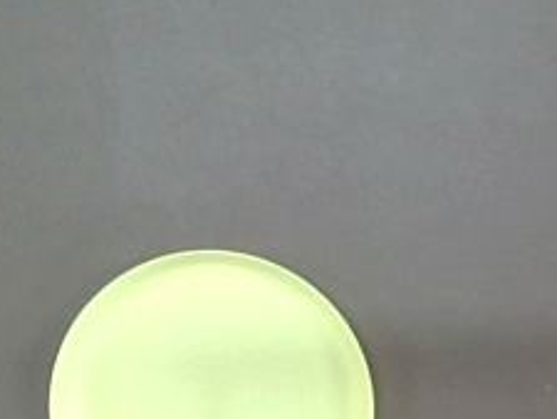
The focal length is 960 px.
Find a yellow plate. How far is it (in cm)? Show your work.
Location: (214, 402)
Edges: (50, 409), (372, 409)
Span in pixels = 372 - 50 = 322 px
True span: about 18.4 cm
Depth = focal length * true span / span in pixels = 960 * 18.4 / 322 = 54.9 cm
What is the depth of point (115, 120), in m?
0.542
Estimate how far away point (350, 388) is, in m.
0.556
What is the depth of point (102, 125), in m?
0.542
